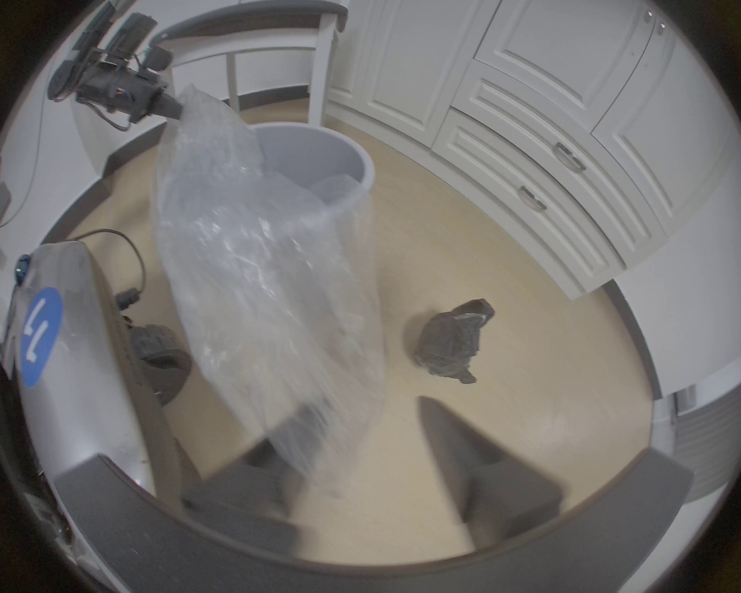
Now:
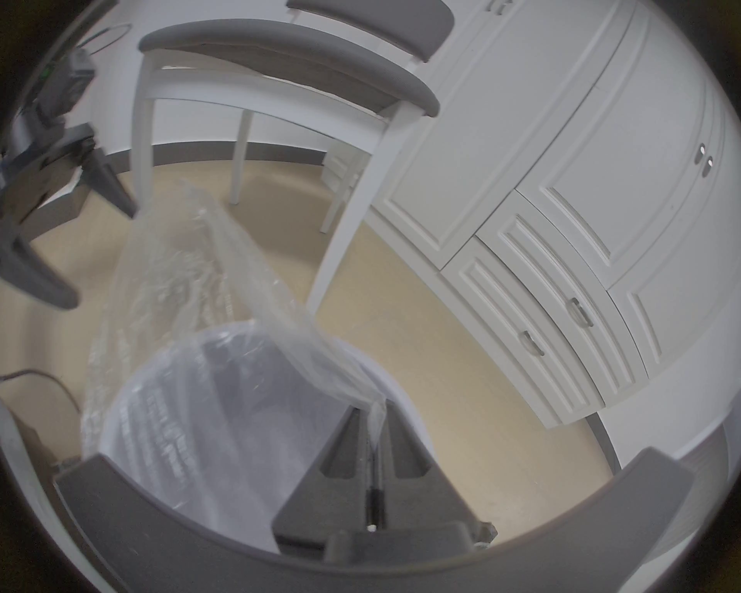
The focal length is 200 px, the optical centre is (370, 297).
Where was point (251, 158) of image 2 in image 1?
[245, 108]
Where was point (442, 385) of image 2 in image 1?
[441, 233]
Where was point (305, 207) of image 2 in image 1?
hidden
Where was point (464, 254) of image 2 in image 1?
[447, 127]
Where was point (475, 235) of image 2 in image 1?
[451, 107]
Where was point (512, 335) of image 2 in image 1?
[511, 193]
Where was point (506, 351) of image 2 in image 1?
[509, 213]
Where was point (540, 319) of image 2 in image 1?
[533, 170]
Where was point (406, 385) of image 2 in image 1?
[403, 229]
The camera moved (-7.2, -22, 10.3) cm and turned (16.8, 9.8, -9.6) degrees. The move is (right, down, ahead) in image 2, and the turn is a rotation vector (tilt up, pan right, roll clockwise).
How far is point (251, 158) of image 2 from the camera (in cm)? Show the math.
Same point in image 1: (245, 108)
Lens distortion: too large to triangulate
Depth ≈ 78.9 cm
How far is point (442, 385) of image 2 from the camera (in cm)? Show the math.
Same point in image 1: (441, 233)
Lens distortion: too large to triangulate
Depth ≈ 48.4 cm
